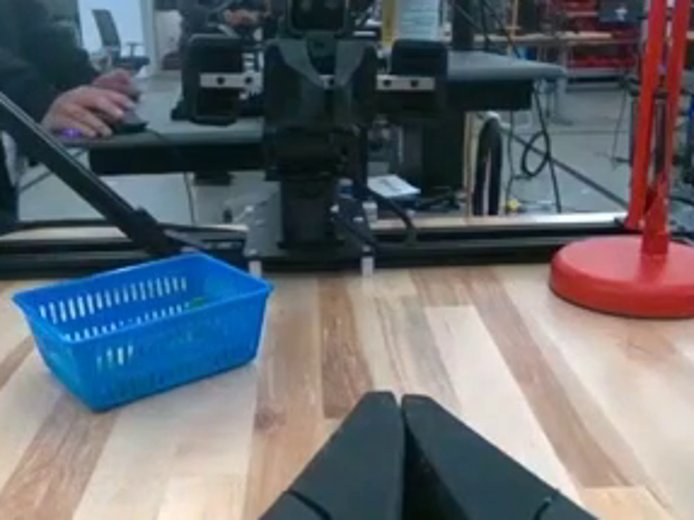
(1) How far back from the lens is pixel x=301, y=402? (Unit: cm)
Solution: 50.7 cm.
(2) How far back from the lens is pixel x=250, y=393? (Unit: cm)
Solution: 52.3 cm.
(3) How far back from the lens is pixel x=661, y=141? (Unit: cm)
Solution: 65.0 cm.
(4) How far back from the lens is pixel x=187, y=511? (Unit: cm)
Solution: 39.7 cm.
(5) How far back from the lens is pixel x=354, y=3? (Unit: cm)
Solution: 58.9 cm.
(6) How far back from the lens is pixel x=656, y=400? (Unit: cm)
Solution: 50.3 cm.
